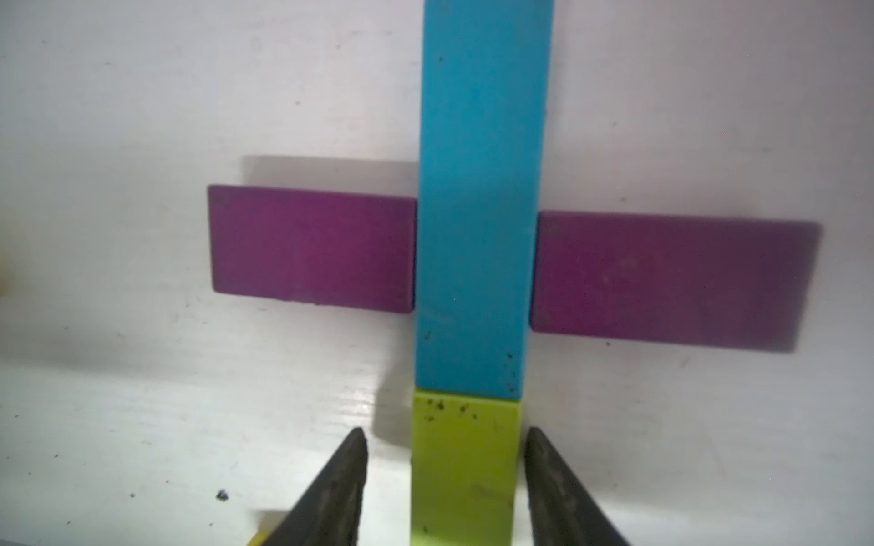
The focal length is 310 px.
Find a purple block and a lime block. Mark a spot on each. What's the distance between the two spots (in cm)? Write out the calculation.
Purple block: pixel (312, 248), depth ~ 7.6 cm
Lime block: pixel (465, 467), depth ~ 7.9 cm
Difference in the image plane ~ 6.5 cm
Depth difference = 7.9 - 7.6 = 0.3 cm
Distance = sqrt(difference in the image plane**2 + depth difference**2) = sqrt(6.5**2 + 0.3**2) = 6.5 cm
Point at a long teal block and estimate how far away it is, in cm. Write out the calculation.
Location: (480, 189)
Edges: (419, 195), (537, 200)
Apparent span = sqrt((537 - 419)**2 + (200 - 195)**2) = 118 px
Physical span ~ 2.6 cm
Distance from the camera = focal length * physical span / apparent span = 310 * 2.6 / 118 = 6.8 cm
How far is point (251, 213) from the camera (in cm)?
7.6
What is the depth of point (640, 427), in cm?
8.8
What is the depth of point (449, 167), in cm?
6.8
